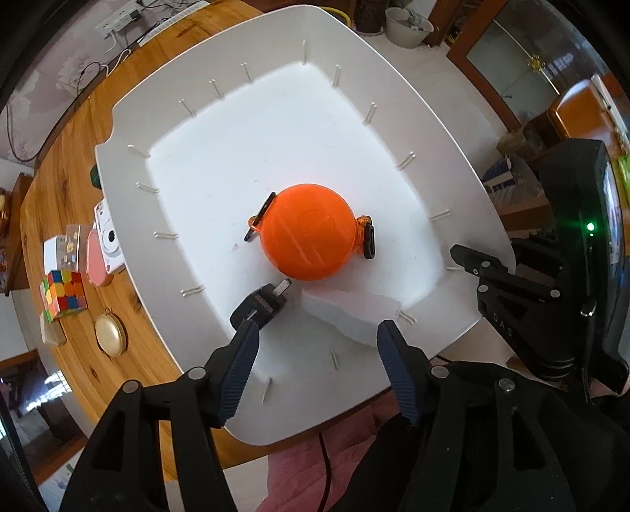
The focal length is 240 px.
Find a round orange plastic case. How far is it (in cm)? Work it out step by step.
Pixel: (309, 232)
Edge pixels: (279, 193), (337, 270)
Span in the image = √((337 − 279)² + (270 − 193)²) = 96 px
Real span ≈ 7.3 cm
Depth = focal length × real span ÷ span in the image = 240 × 7.3 ÷ 96 = 18.2 cm
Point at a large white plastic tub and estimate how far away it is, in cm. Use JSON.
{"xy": [280, 130], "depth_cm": 21.6}
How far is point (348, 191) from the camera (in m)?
0.22
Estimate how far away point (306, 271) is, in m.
0.18
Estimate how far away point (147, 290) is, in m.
0.14
